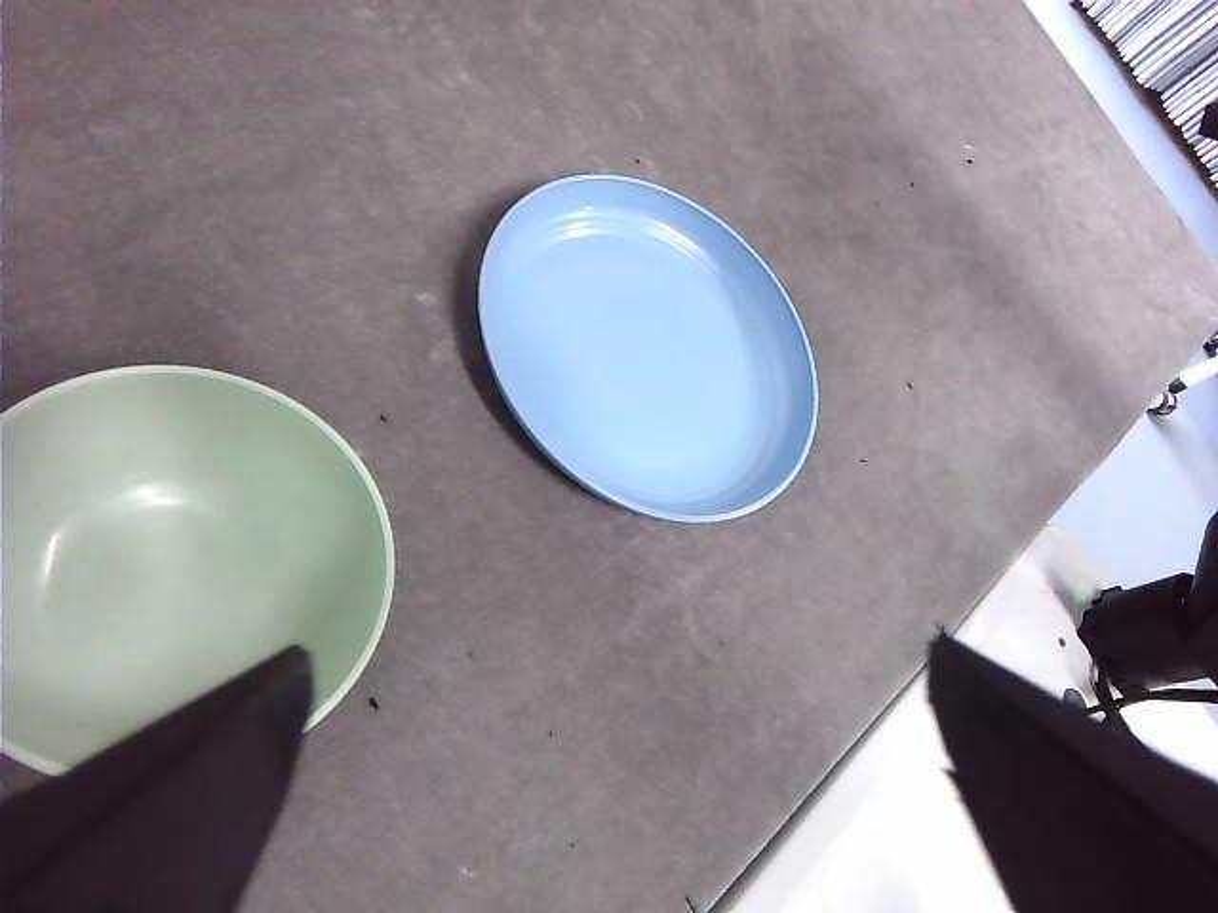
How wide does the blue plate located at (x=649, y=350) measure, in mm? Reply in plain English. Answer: The width across the blue plate located at (x=649, y=350) works out to 198 mm.
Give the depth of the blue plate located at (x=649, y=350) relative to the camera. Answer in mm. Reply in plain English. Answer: The distance from the camera to the blue plate located at (x=649, y=350) is 468 mm.
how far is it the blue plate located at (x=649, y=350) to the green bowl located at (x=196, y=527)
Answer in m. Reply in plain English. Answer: The green bowl located at (x=196, y=527) lies at a distance from the blue plate located at (x=649, y=350) of about 0.239 m.
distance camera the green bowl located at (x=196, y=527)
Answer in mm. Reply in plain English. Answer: The green bowl located at (x=196, y=527) lies at roughly 334 mm from the camera.
